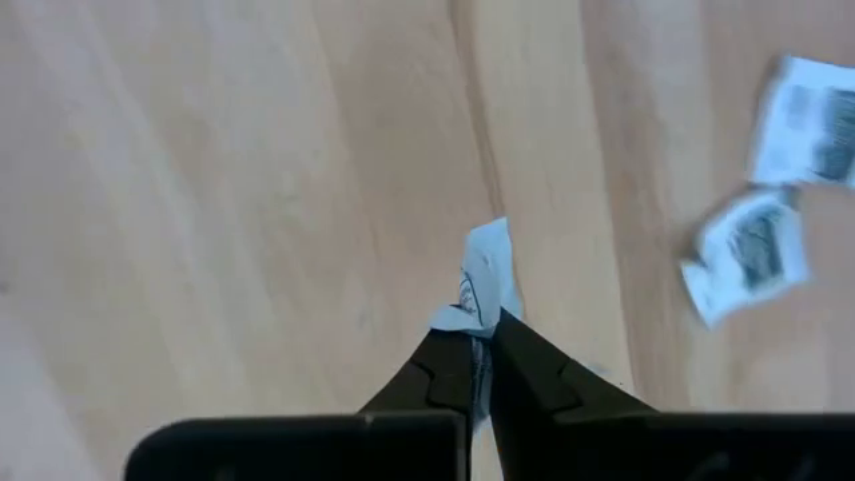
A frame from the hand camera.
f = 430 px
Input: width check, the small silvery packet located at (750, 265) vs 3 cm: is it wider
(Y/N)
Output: Y
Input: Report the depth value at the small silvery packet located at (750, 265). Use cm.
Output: 17.9 cm
